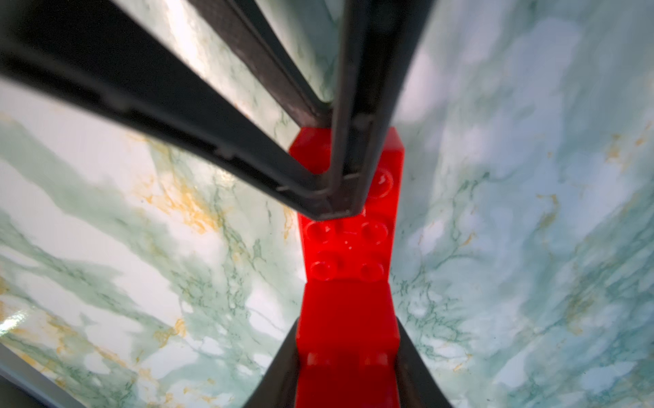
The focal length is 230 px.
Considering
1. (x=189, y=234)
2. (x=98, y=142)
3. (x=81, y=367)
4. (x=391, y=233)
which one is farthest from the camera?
(x=81, y=367)

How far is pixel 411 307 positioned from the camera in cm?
15.5

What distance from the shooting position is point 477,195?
0.116 meters

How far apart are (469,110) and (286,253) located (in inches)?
4.35

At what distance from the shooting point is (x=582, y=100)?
9.6 centimetres

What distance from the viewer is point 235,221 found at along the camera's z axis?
0.119 metres

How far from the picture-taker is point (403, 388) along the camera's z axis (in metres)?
0.066

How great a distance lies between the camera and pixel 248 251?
129mm

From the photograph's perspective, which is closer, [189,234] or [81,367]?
[189,234]

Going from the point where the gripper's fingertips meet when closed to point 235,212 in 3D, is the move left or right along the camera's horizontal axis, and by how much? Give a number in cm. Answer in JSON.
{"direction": "left", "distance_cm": 5.2}

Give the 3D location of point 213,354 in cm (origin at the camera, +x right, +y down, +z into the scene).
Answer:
(-9.6, 11.0, 17.6)

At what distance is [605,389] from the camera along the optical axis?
0.222 meters

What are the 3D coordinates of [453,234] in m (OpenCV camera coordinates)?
(0.064, 0.017, 0.127)

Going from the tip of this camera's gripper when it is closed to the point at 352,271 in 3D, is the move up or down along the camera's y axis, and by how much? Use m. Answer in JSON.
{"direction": "up", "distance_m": 0.027}

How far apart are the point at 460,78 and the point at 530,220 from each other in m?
0.085

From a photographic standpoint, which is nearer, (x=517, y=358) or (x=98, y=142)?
(x=98, y=142)

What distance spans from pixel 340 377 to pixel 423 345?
13.6cm

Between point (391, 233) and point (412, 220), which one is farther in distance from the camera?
point (412, 220)

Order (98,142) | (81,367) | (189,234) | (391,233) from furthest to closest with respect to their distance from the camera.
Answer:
(81,367), (189,234), (98,142), (391,233)

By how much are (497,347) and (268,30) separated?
0.241 meters

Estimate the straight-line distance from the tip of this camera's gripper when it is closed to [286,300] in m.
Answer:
0.064

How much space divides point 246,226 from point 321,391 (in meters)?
0.079

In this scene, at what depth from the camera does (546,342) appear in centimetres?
18.0

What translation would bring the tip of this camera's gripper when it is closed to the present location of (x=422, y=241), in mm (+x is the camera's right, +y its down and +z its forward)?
(47, -29, 33)

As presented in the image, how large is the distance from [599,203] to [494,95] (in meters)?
0.088

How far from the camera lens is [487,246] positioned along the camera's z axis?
13.1 centimetres

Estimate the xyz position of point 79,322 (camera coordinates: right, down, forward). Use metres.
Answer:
(-0.172, 0.075, 0.153)
